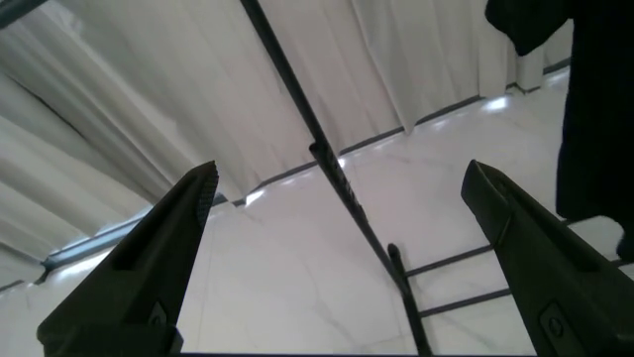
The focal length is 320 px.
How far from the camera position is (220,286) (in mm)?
1409

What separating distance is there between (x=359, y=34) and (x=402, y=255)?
0.850 m

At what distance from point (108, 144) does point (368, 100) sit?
1.160 m

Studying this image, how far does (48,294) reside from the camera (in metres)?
1.855

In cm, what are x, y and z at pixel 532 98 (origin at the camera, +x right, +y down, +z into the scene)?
(94.2, -35.6, 137.0)

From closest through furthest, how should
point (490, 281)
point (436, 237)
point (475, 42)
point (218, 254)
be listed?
1. point (490, 281)
2. point (436, 237)
3. point (475, 42)
4. point (218, 254)

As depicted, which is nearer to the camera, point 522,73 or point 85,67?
point 85,67

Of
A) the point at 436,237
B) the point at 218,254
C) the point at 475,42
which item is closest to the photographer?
the point at 436,237

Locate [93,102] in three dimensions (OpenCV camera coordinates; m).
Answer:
(-0.863, -0.307, 1.247)

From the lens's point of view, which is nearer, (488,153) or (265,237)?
(488,153)

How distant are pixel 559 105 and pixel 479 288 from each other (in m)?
0.865

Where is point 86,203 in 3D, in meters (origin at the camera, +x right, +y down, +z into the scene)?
(-1.209, 0.121, 1.695)

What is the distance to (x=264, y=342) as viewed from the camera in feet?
3.778

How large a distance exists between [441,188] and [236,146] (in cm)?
92.6

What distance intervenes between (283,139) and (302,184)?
0.245 meters

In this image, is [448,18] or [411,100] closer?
[448,18]

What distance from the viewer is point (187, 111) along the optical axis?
134.6 centimetres

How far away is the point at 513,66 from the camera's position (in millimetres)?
1348

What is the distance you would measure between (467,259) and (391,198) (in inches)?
15.13

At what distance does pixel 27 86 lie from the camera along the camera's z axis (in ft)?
3.858

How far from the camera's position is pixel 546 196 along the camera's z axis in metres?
1.096

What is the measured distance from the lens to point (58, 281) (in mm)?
1884

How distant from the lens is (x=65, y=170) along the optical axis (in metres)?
1.521
